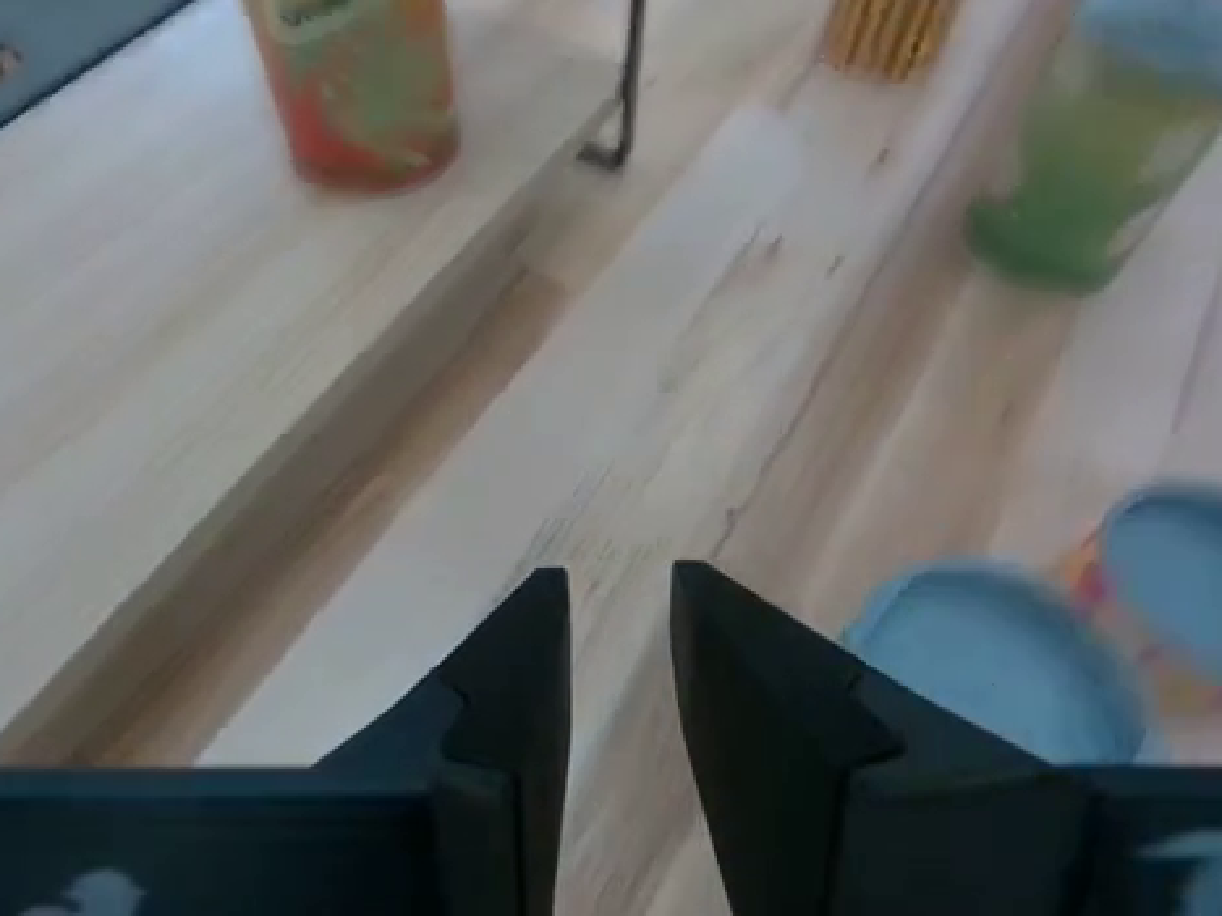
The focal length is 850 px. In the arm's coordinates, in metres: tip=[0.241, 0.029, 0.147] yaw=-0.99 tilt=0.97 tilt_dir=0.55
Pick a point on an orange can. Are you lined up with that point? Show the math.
Orange can: pixel (349, 27)
Where the gripper would land, going straight down: (549, 848)
Offset right in the picture ~ -0.069 m
Offset up in the picture ~ 0.216 m
Picture right, in the arm's axes = (cos(yaw), sin(yaw)) = (cos(-0.99), sin(-0.99)) = (0.549, -0.836)
Picture up, in the arm's axes = (-sin(yaw), cos(yaw)) = (0.836, 0.549)
Move = offset right * picture right + offset up * picture up = -0.069 * (0.549, -0.836) + 0.216 * (0.836, 0.549) = (0.143, 0.176) m
Target = tip + move = (0.241, 0.029) + (0.143, 0.176) = (0.384, 0.205) m
Length of the move = sqrt(0.143**2 + 0.176**2) = 0.227 m
Lined up (within 0.02 m)? 0.227 >= 0.02, so no
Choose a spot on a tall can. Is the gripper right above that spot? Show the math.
Tall can: pixel (1178, 37)
Where the gripper would land, going straight down: (549, 848)
Offset right in the picture ~ 0.206 m
Offset up in the picture ~ 0.228 m
Picture right, in the arm's axes = (cos(yaw), sin(yaw)) = (cos(-0.99), sin(-0.99)) = (0.549, -0.836)
Picture up, in the arm's axes = (-sin(yaw), cos(yaw)) = (0.836, 0.549)
Move = offset right * picture right + offset up * picture up = 0.206 * (0.549, -0.836) + 0.228 * (0.836, 0.549) = (0.304, -0.047) m
Target = tip + move = (0.241, 0.029) + (0.304, -0.047) = (0.545, -0.018) m
Length of the move = sqrt(0.304**2 + (-0.047)**2) = 0.308 m
Lined up (within 0.02 m)? 0.308 >= 0.02, so no
